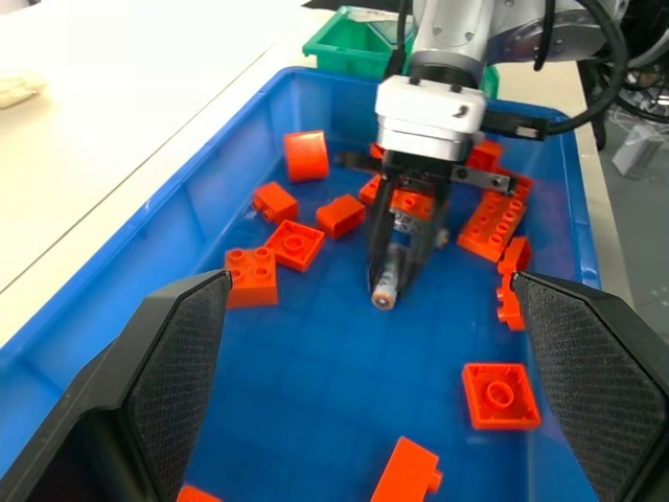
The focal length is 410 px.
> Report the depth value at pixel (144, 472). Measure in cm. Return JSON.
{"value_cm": 6.1}
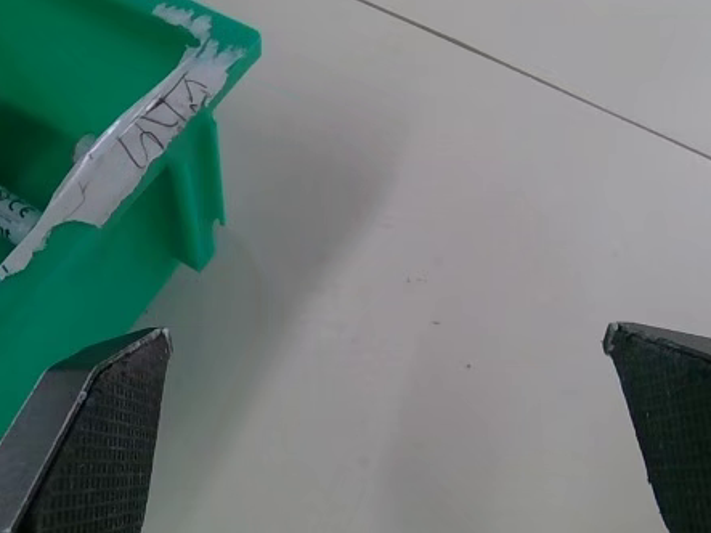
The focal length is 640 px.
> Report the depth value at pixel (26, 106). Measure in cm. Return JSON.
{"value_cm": 22.3}
